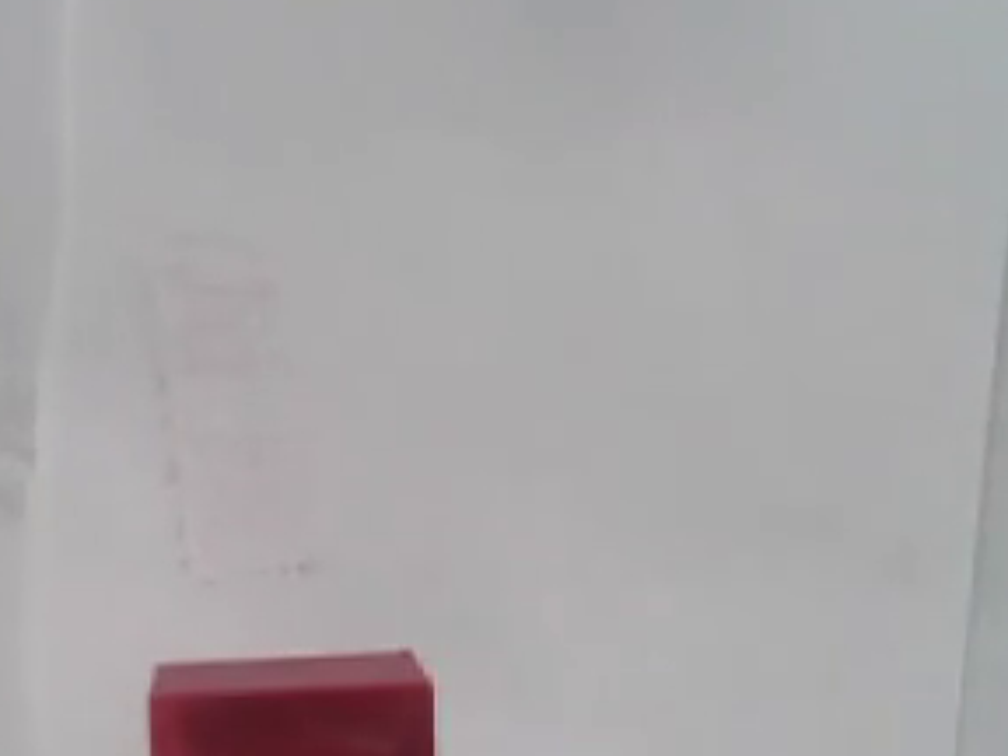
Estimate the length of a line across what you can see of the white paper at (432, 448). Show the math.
Actual size ≈ 10.8 cm
Opposite edges: (40, 418), (982, 491)
Apparent size = √((982 - 40)² + (491 - 418)²) = 945 px
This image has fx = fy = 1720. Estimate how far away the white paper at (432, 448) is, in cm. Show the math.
Depth = focal length × actual size / apparent size = 1720 × 10.8 / 945 = 19.7 cm
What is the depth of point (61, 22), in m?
0.194
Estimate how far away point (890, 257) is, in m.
0.196
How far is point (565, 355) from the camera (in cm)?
19.6
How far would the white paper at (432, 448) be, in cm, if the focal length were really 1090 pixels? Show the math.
Depth = focal length × actual size / apparent size = 1090 × 10.8 / 945 = 12.5 cm
